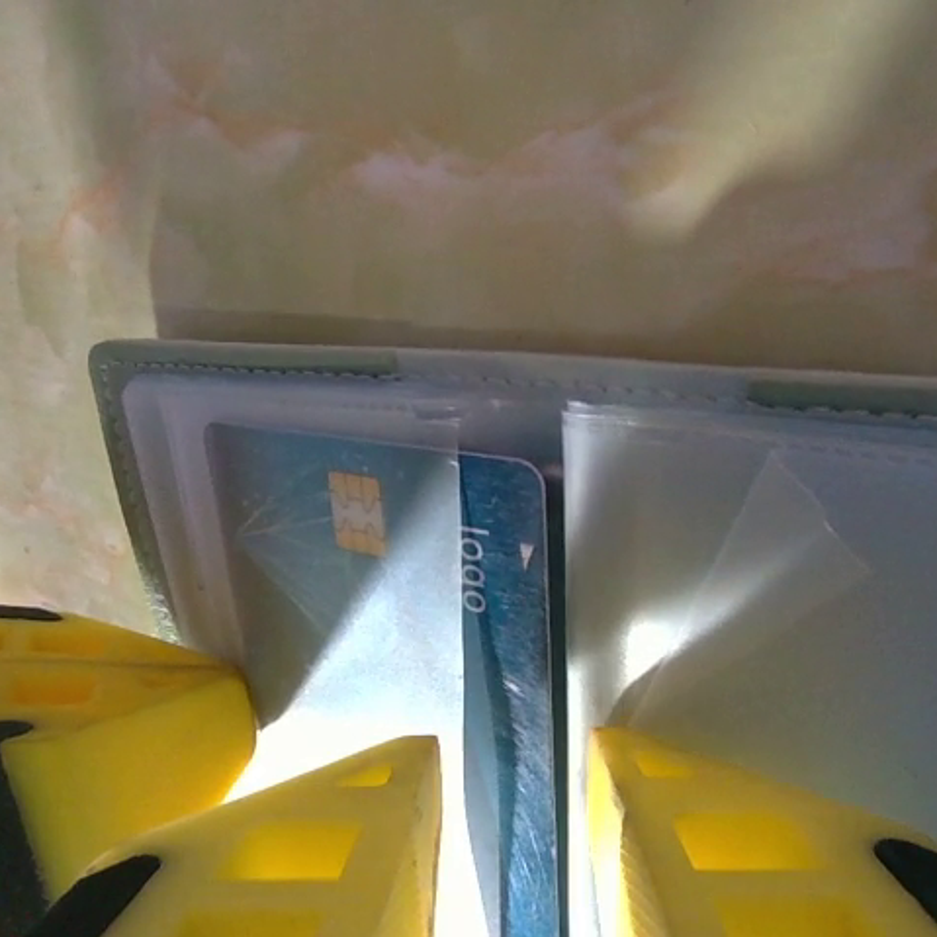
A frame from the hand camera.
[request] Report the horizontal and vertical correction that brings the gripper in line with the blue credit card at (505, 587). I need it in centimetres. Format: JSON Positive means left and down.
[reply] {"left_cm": 0.1, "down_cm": -2.1}
